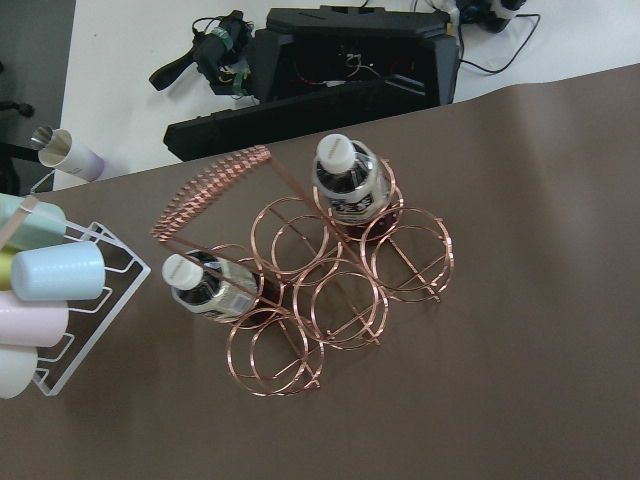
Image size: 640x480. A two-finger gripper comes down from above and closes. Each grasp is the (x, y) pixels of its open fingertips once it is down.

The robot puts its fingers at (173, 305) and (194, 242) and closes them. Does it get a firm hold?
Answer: Yes

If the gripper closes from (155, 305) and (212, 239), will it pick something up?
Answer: Yes

